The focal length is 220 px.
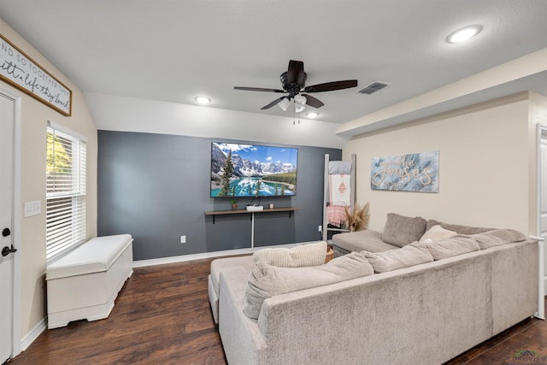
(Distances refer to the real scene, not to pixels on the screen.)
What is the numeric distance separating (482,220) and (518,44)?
1.92 metres

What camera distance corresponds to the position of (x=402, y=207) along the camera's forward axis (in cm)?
366

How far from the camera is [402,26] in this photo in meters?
1.62

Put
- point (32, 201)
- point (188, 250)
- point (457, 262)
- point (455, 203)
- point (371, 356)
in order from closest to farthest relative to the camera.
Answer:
1. point (371, 356)
2. point (457, 262)
3. point (32, 201)
4. point (455, 203)
5. point (188, 250)

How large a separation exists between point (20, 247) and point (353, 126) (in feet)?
15.0

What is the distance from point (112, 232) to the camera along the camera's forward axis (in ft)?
11.3

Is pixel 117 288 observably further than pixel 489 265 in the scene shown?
Yes

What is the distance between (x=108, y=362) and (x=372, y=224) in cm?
418

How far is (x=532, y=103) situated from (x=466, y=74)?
2.58 feet

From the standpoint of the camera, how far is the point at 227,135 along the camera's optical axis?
4.00 m

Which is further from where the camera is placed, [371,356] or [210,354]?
[210,354]

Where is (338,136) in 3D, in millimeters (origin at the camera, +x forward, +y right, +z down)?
(4672, 1405, -992)

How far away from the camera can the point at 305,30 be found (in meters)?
1.67

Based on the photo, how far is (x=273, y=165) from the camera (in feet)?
14.3

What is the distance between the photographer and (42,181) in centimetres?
209

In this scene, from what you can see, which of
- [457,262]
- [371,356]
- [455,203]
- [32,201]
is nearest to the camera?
[371,356]

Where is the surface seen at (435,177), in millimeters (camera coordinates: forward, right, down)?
(3168, 2360, -75)

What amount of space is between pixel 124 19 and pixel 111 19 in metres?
0.10

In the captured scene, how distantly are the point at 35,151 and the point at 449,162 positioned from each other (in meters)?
4.74

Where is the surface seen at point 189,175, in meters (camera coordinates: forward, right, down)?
(3.87, -1.50, -0.12)

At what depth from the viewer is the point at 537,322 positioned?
2.22 m

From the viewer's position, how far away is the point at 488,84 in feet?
7.40
